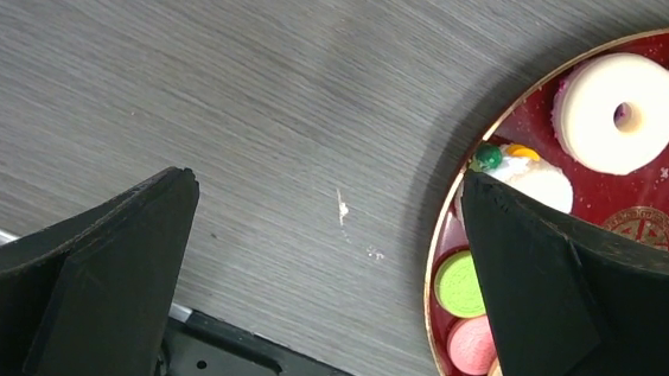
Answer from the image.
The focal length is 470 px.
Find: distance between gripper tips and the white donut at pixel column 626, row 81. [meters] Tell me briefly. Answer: 0.199 m away.
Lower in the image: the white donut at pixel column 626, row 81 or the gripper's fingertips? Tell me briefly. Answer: In the image, the gripper's fingertips appear lower than the white donut at pixel column 626, row 81.
